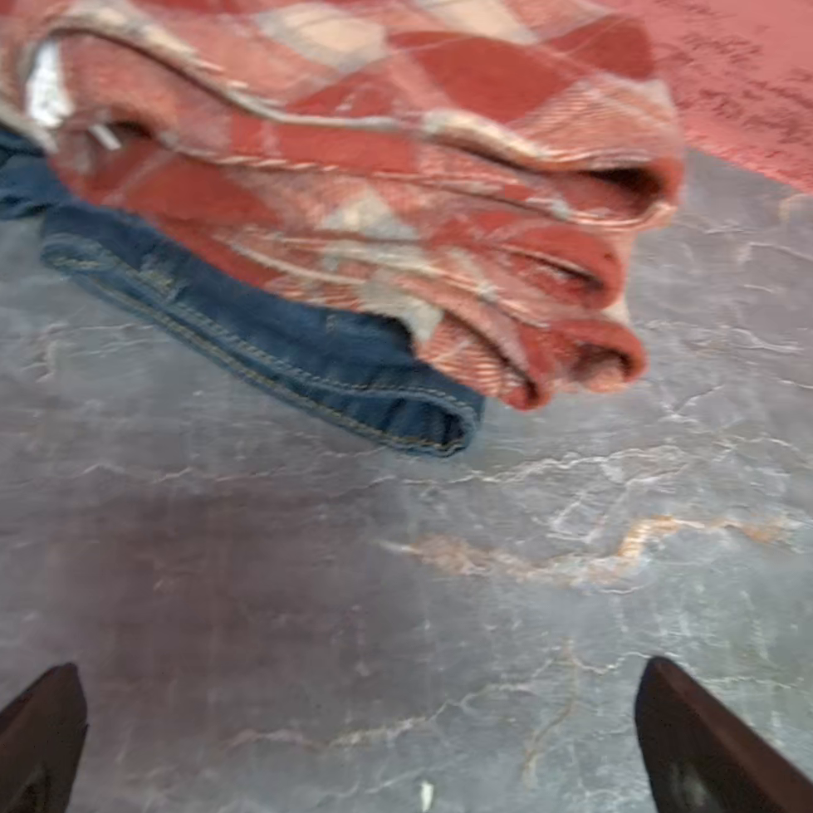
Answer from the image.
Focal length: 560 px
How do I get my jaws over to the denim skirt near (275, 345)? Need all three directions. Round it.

1 inch to the left, 0 inches up and 4 inches forward

